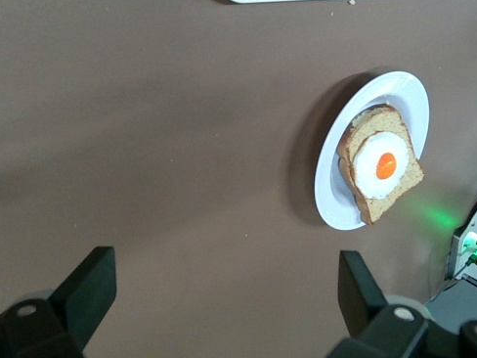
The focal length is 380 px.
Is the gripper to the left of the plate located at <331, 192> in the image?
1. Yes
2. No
1.
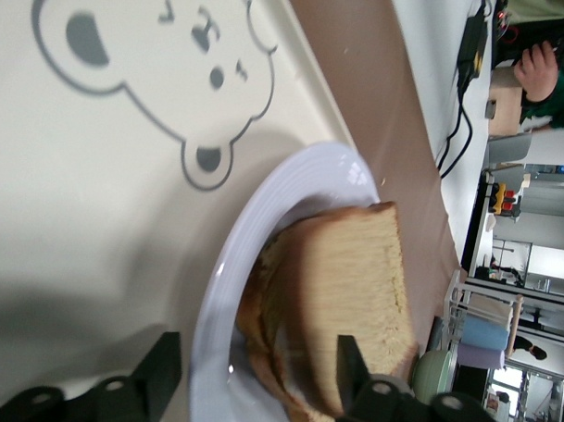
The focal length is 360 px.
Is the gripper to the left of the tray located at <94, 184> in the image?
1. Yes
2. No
2.
